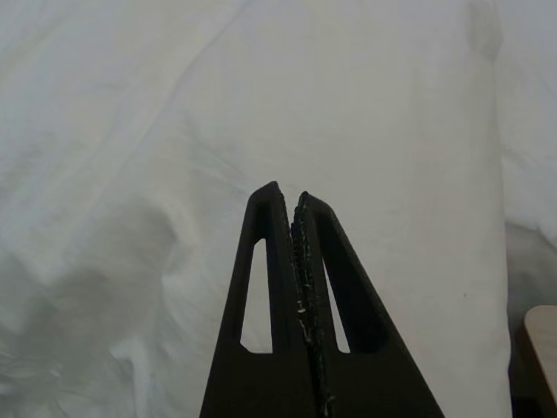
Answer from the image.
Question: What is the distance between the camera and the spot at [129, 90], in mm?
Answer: 328 mm

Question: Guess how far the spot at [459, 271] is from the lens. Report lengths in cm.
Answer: 26.6 cm

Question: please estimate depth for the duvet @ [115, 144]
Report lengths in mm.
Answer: 305 mm

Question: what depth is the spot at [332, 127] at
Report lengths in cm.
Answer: 29.8 cm

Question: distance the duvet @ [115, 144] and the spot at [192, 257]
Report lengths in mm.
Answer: 93 mm

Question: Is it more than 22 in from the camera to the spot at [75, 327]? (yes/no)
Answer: no

